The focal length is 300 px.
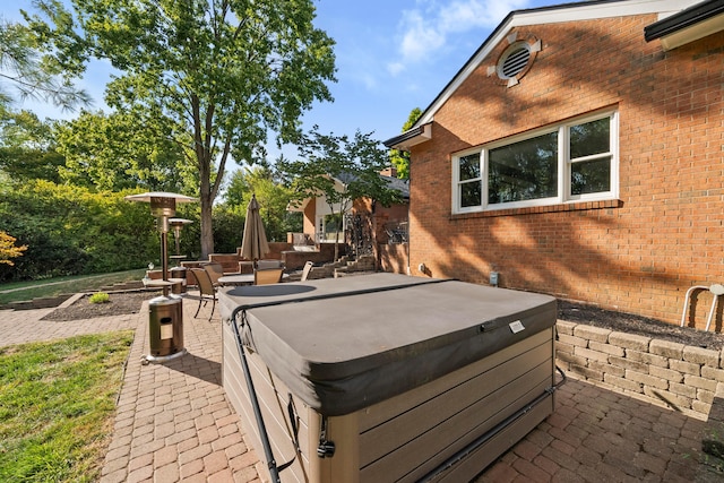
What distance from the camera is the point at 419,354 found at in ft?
5.32

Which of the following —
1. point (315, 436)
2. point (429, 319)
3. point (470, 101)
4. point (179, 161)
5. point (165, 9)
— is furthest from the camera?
point (179, 161)

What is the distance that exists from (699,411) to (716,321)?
5.98 ft

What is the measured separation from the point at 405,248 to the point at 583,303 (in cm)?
511

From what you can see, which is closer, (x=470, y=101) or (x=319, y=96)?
(x=470, y=101)

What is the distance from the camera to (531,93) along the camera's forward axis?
227 inches

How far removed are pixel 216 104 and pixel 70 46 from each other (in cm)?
555

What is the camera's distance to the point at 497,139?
633 centimetres

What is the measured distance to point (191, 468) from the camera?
7.29 ft

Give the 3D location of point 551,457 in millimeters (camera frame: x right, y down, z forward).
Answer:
(1482, 1690, 2344)

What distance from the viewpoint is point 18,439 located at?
2.55 m

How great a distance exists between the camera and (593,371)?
3514 mm

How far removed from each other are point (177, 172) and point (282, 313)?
29.6 m

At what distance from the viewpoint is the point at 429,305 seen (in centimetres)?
251

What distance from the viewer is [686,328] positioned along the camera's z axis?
151 inches

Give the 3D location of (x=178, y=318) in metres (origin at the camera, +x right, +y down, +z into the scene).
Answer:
(-2.67, 1.12, 4.36)

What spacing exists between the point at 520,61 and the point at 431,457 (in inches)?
278

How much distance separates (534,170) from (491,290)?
381 cm

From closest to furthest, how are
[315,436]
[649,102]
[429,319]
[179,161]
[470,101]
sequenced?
[315,436] → [429,319] → [649,102] → [470,101] → [179,161]

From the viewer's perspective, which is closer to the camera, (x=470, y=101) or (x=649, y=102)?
(x=649, y=102)

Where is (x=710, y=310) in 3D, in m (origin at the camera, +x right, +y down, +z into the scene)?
(4.48, 0.89, 3.84)

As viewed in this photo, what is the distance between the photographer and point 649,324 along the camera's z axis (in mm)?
4035

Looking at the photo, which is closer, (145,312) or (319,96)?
(145,312)
